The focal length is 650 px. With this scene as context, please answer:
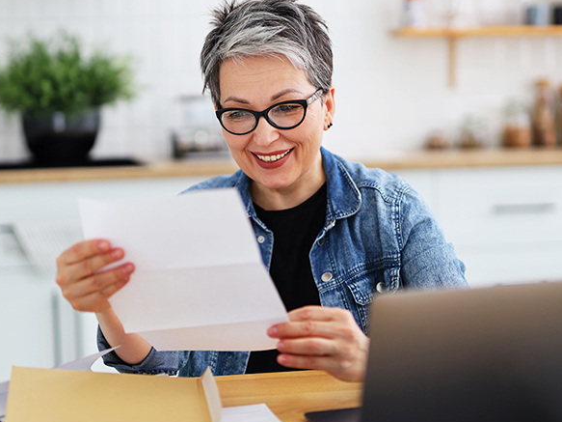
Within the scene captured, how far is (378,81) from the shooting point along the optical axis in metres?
3.02

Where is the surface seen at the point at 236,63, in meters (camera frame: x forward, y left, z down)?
(1.15, 0.08, -0.26)

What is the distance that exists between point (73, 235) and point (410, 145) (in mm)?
1610

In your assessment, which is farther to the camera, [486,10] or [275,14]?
[486,10]

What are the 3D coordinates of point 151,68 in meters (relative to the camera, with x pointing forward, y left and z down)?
(2.85, 0.56, -0.62)

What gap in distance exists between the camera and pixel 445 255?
44.9 inches

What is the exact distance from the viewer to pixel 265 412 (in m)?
0.84

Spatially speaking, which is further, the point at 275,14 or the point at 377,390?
the point at 275,14

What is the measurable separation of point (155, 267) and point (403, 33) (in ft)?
7.71

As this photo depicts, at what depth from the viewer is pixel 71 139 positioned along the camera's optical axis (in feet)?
8.11

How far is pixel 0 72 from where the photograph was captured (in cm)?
256

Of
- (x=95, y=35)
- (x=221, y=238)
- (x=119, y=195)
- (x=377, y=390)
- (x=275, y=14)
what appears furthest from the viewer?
(x=95, y=35)

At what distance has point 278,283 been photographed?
128 centimetres

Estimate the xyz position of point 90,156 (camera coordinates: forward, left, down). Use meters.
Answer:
(2.72, 0.79, -0.22)

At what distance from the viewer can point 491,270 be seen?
8.22 feet

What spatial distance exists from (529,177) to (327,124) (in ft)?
4.83

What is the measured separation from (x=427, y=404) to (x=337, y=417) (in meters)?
0.21

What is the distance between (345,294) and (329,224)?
0.14 meters

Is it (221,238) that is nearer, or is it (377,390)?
(377,390)

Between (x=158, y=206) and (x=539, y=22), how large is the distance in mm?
2700

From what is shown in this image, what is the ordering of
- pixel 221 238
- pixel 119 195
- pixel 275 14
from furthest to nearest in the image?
pixel 119 195 → pixel 275 14 → pixel 221 238

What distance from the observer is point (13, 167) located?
2.49 meters

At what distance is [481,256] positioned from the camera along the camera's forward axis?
2502mm
